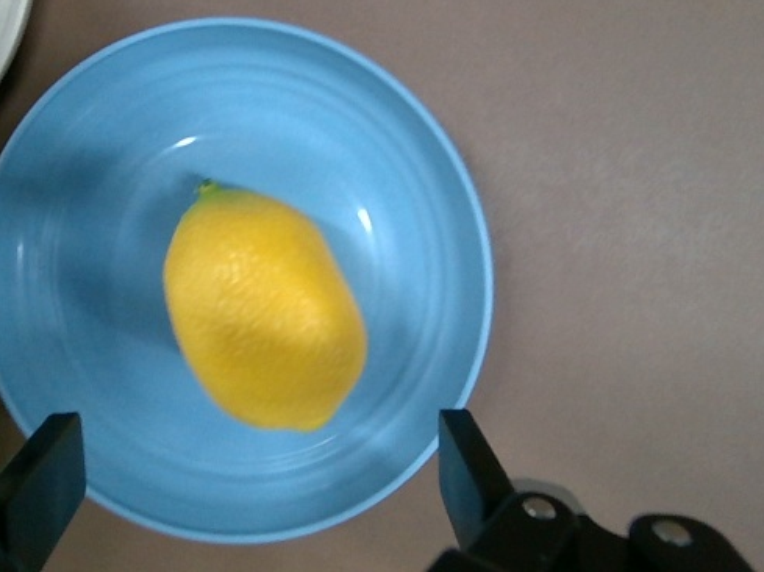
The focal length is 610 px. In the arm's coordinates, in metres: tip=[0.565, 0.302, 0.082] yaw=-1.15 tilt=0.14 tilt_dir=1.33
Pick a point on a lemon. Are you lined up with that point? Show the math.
Lemon: pixel (264, 314)
Where the gripper would land: (274, 391)
Gap right in the picture ≈ -0.002 m
Gap up in the picture ≈ 0.024 m
Picture right, in the arm's axes = (cos(yaw), sin(yaw)) = (cos(-1.15), sin(-1.15)) = (0.408, -0.913)
Picture up, in the arm's axes = (-sin(yaw), cos(yaw)) = (0.913, 0.408)
Move = gap right · picture right + gap up · picture up = -0.002 · (0.408, -0.913) + 0.024 · (0.913, 0.408) = (0.021, 0.012) m
Goal = tip + move = (0.565, 0.302) + (0.021, 0.012) = (0.586, 0.314) m
Distance to move = √(0.021² + 0.012²) = 0.024 m
Lined up (within 0.02 m)? 0.024 ≥ 0.02, so no
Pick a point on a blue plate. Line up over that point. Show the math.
Blue plate: pixel (264, 107)
Where the gripper would land: (274, 391)
Gap right in the picture ≈ -0.010 m
Gap up in the picture ≈ 0.093 m
Picture right, in the arm's axes = (cos(yaw), sin(yaw)) = (cos(-1.15), sin(-1.15)) = (0.408, -0.913)
Picture up, in the arm's axes = (-sin(yaw), cos(yaw)) = (0.913, 0.408)
Move = gap right · picture right + gap up · picture up = -0.010 · (0.408, -0.913) + 0.093 · (0.913, 0.408) = (0.081, 0.047) m
Goal = tip + move = (0.565, 0.302) + (0.081, 0.047) = (0.646, 0.349) m
Distance to move = √(0.081² + 0.047²) = 0.094 m
Lined up already (within 0.02 m)? 0.094 ≥ 0.02, so no
